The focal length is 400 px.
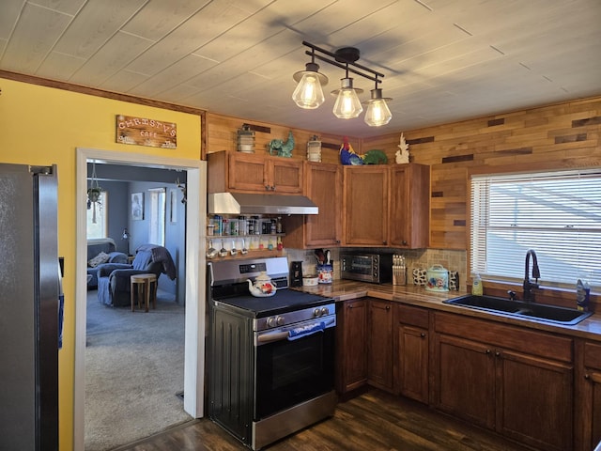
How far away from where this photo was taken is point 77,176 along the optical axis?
101 inches

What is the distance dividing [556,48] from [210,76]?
6.12 ft

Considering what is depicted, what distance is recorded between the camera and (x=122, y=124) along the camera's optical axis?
2758 mm

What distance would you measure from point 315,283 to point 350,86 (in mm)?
2263

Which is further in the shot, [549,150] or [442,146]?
[442,146]

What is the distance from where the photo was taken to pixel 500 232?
338cm

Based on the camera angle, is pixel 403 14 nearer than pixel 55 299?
No

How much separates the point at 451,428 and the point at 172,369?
2.82 meters

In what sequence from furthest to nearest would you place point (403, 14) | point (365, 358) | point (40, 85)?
point (365, 358)
point (40, 85)
point (403, 14)

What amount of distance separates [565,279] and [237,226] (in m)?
2.62

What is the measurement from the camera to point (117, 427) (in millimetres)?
3047

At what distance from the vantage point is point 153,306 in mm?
7105

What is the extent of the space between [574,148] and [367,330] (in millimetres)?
2163

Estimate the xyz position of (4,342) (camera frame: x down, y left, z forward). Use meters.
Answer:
(0.35, 0.90, 1.20)

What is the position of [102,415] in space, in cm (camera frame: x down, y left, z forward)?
(156, 162, 324)

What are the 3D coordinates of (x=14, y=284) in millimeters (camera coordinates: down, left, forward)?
(181, 883, 1225)

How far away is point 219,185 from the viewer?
3.08 meters

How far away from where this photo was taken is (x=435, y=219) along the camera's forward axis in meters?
3.79

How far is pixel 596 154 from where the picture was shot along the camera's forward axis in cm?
281

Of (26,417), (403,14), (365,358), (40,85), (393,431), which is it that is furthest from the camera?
(365,358)

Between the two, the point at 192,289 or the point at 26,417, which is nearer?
the point at 26,417

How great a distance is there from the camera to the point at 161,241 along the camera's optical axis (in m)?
8.32

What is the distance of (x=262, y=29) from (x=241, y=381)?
227cm
